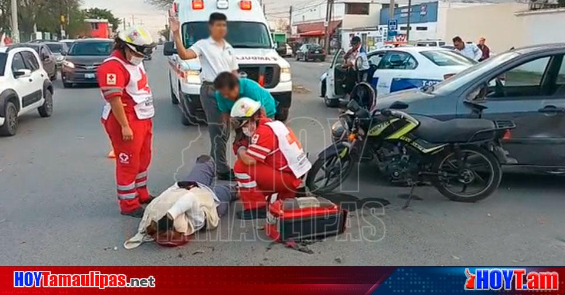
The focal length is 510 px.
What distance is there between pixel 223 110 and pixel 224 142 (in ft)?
3.98

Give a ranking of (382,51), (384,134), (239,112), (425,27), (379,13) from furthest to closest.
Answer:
(379,13), (425,27), (382,51), (384,134), (239,112)

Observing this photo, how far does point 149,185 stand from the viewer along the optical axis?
229 inches

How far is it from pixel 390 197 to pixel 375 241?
1.17m

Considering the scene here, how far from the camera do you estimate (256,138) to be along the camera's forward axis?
177 inches

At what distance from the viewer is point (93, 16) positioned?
69.8 ft

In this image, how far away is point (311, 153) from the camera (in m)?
7.23

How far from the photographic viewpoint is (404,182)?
561 centimetres

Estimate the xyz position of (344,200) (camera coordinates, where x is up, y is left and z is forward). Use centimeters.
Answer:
(-56, -65, 533)

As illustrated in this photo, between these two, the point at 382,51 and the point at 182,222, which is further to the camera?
the point at 382,51

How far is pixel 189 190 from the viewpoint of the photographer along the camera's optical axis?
437cm

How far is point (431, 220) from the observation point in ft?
15.7

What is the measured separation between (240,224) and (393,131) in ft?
6.09

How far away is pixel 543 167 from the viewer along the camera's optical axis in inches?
217

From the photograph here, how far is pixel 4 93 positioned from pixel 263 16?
5.37m

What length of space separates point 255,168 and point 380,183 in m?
1.84

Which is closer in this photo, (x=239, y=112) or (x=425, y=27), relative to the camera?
(x=239, y=112)

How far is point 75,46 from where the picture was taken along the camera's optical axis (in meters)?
17.6

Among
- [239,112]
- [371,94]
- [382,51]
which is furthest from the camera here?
[382,51]

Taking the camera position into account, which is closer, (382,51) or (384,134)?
(384,134)

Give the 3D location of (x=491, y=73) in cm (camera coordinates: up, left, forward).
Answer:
(82, -230, 559)

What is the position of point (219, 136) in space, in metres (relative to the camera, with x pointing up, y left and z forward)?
(0.12, 0.72, 5.80)

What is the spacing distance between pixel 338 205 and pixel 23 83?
24.1ft
